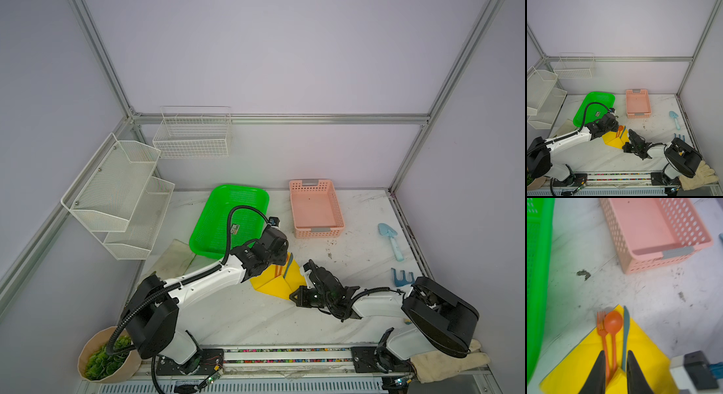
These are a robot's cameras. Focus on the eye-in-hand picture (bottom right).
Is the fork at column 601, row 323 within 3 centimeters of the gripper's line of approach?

No

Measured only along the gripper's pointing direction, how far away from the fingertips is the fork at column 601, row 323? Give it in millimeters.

118 millimeters

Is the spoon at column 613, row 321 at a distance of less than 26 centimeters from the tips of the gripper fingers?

Yes

